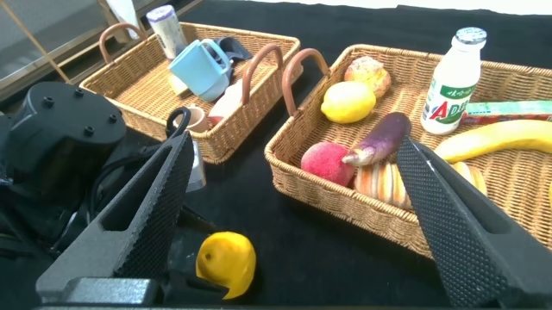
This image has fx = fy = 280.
distance the mug at (x=194, y=67) and the fruit at (x=349, y=98)
11.8in

In the real world, how wide is the fruit at (x=349, y=98)?
3.2in

what is distance of the eggplant to the camera
13.3in

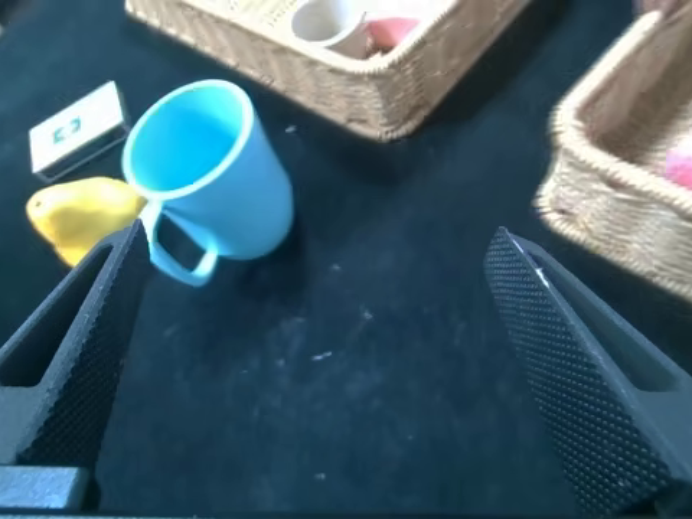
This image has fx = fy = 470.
In the real world, how wide is the mug at (x=201, y=160)?
3.1in

what is distance of the mug at (x=201, y=160) to the camera
12.0in

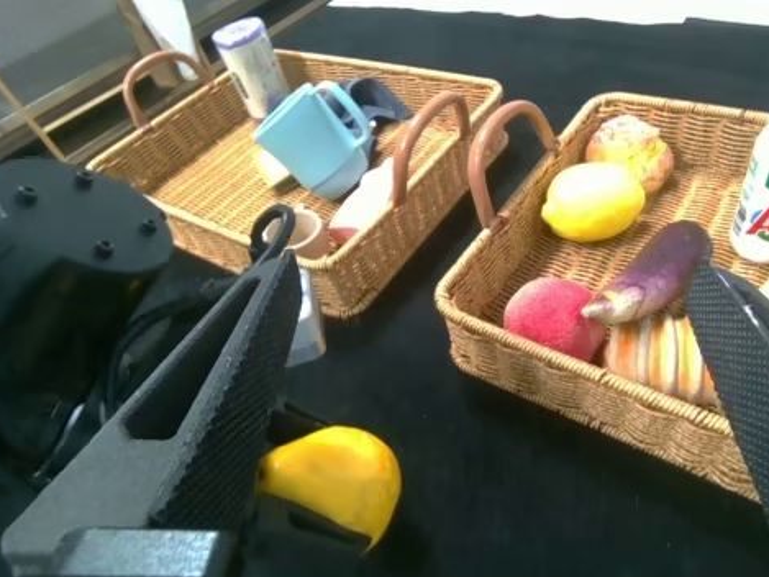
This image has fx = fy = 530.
what is distance of the fruit at (x=594, y=202) to the camera
17.1in

